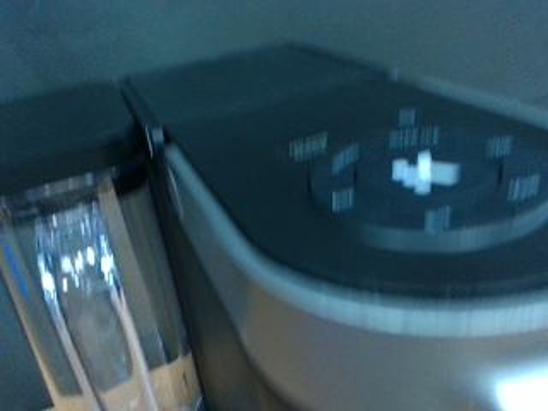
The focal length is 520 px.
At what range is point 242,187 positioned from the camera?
159 millimetres

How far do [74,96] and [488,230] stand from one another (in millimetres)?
248

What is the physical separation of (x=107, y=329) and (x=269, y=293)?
120 mm

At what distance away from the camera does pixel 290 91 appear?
246 millimetres

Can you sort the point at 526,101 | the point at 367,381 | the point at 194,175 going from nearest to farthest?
the point at 367,381, the point at 194,175, the point at 526,101

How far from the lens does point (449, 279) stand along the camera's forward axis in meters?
0.106

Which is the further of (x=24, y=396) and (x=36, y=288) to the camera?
(x=24, y=396)

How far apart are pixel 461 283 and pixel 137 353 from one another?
162 mm

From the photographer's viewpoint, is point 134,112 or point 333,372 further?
point 134,112

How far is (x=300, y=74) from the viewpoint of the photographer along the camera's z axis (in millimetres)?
272

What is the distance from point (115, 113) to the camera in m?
0.251

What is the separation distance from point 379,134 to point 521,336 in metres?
0.096

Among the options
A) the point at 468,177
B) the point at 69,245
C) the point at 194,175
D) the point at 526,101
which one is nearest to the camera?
the point at 468,177

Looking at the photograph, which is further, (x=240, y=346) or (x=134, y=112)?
(x=134, y=112)

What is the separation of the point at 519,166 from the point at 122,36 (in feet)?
1.127

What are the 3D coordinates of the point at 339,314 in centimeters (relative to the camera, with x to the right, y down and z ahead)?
(1.2, 2.2, 10.7)

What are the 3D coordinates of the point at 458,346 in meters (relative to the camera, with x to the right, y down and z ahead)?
(0.032, 0.026, 0.097)

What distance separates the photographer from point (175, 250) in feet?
0.792

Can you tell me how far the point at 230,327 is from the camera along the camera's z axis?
0.539ft

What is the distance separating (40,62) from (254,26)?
0.173m

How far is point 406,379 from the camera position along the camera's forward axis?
10.5cm

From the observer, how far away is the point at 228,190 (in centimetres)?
15.9

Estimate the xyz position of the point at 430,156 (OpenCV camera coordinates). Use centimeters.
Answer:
(4.4, -1.4, 15.7)
